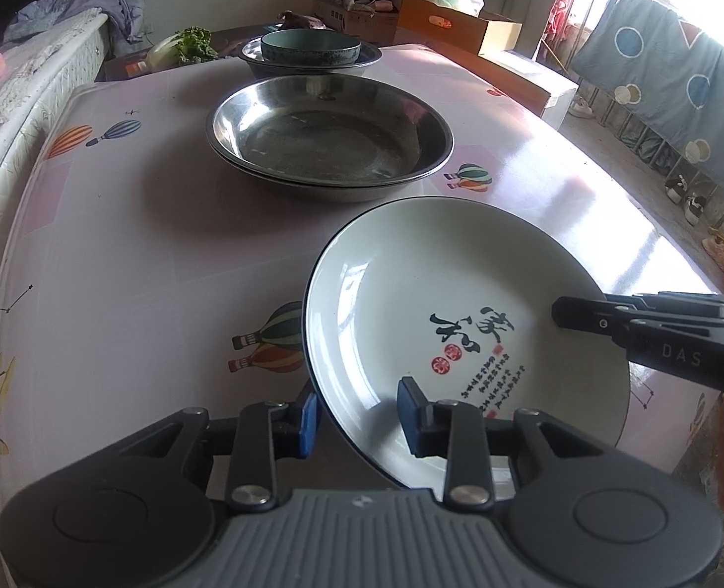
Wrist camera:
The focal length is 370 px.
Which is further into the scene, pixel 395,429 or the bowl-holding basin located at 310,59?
the bowl-holding basin located at 310,59
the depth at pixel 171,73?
39.0 cm
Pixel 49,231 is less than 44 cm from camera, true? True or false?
true
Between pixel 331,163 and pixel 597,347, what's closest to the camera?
pixel 597,347
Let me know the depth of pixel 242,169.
21.5 cm
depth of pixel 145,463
6.1 cm
